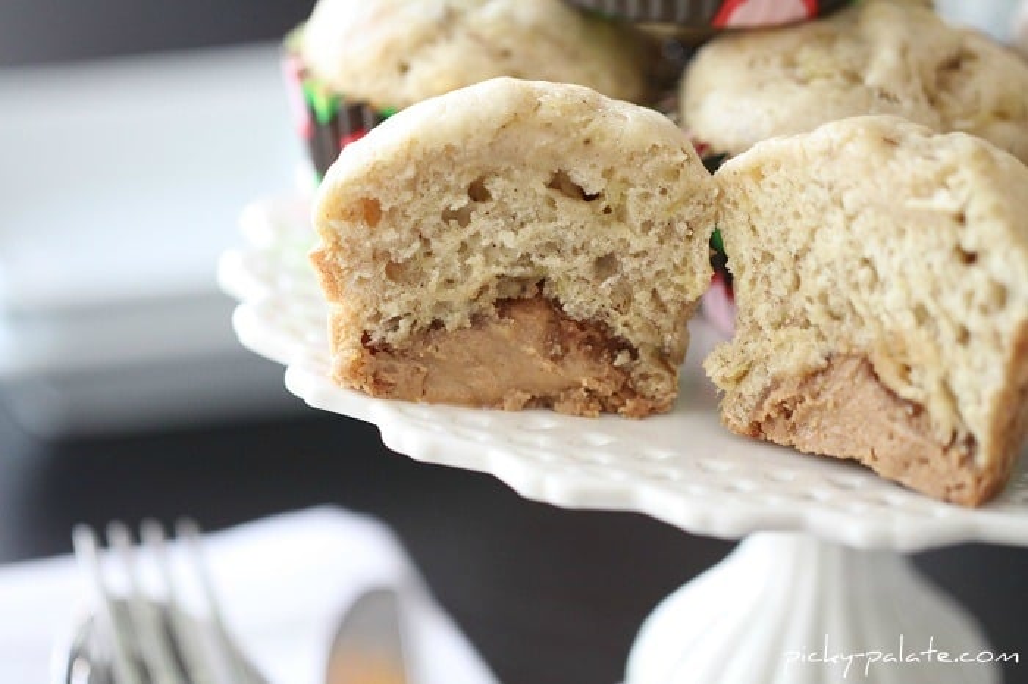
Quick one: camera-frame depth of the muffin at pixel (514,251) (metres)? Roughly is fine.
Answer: around 0.33 metres
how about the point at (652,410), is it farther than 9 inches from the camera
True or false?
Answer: true
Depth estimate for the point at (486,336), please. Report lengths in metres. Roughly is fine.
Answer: around 0.33 metres
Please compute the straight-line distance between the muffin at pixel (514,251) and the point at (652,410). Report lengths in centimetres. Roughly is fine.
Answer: around 4 centimetres
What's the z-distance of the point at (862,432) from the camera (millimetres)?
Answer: around 313 millimetres
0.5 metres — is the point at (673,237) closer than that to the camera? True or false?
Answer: true
